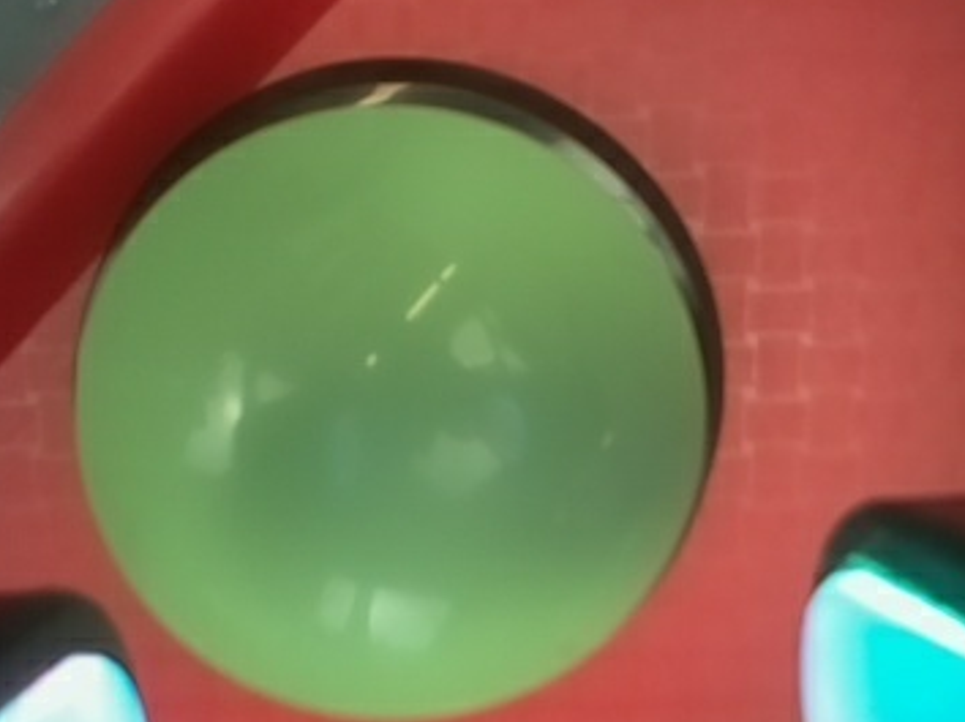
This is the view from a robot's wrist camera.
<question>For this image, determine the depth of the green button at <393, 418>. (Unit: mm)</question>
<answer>97 mm</answer>
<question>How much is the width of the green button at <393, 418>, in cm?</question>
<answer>7.0 cm</answer>
